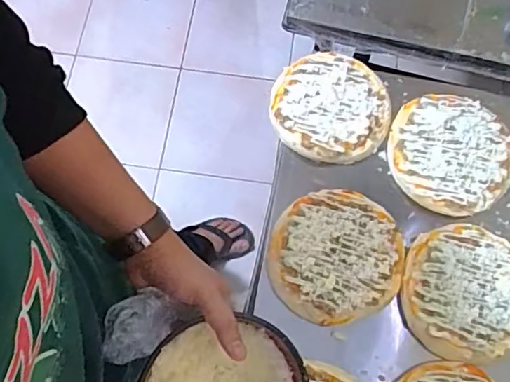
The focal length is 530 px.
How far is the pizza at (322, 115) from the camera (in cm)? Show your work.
Endpoints: (268, 108), (391, 108)
True size ≈ 15.3 cm
Apparent size = 391 - 268 = 123 px
Distance = focal length · true size / apparent size = 530 · 15.3 / 123 = 65.9 cm
